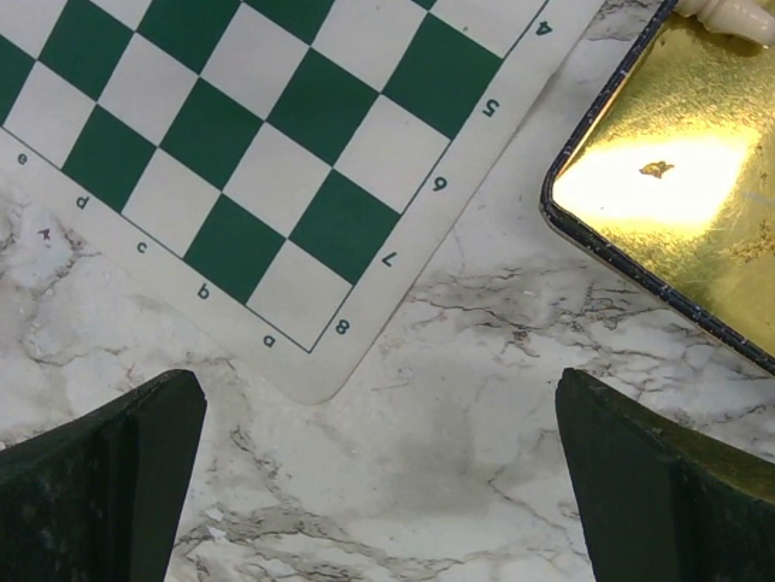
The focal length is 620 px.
> distance left right from fingers to the board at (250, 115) in cm? Roughly is fine.
6 to the left
> Fingertips: closer than 9.5 centimetres to the pale pawn at (718, 2)? Return a boolean.
false
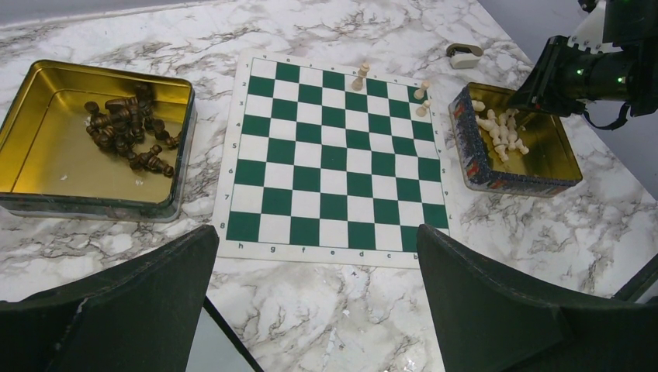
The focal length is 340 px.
> distance left right from fingers to the gold tin at (64, 180) in cm? Roughly is fine.
29 to the left
> Fingertips: closer than 45 centimetres to the board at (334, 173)? Return a boolean.
true
